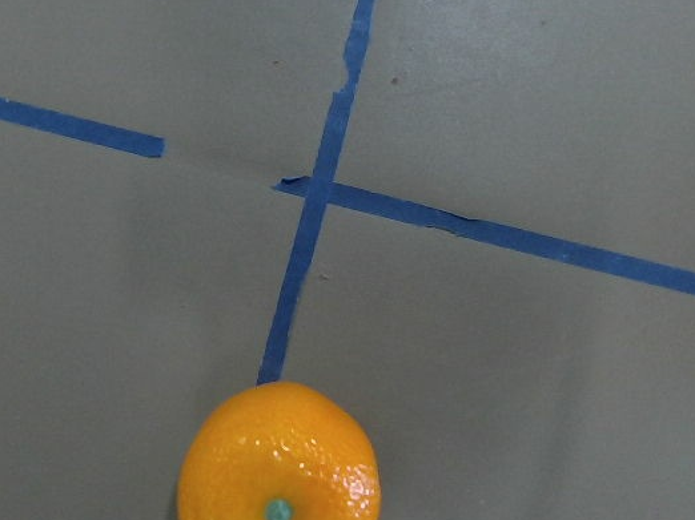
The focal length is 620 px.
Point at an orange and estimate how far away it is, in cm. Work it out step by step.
Pixel: (278, 475)
Endpoints: (184, 465), (376, 465)
Size in pixels = 376 − 184 = 192 px
Real size ≈ 7.1 cm
Depth = focal length × real size ÷ size in pixels = 620 × 7.1 ÷ 192 = 22.9 cm
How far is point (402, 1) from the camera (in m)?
0.269
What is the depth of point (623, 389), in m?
0.248
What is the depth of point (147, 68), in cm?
26.3
